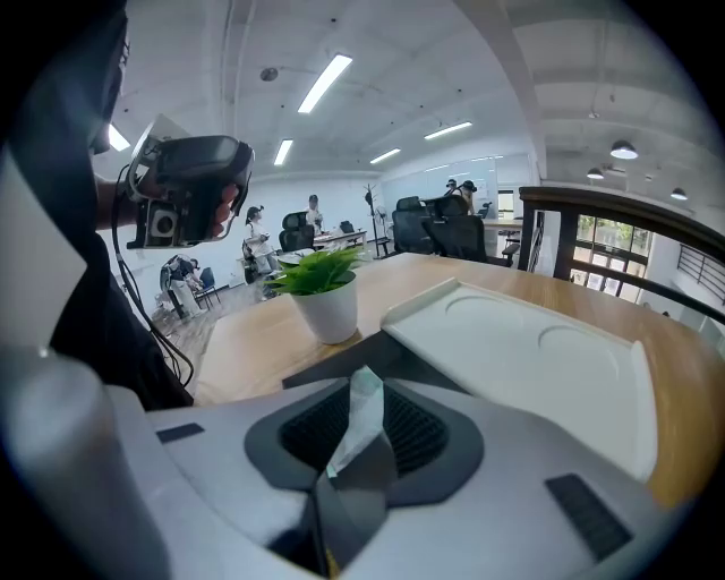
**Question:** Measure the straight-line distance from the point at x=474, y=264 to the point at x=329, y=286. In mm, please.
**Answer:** ~518 mm

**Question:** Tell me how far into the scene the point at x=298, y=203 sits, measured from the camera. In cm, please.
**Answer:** ~445.0 cm

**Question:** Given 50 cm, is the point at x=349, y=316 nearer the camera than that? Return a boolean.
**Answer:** true

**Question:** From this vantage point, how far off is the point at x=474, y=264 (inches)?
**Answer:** ~20.8 in

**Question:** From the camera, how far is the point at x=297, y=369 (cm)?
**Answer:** ~23.7 cm

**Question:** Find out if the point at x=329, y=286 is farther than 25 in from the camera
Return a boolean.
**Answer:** false

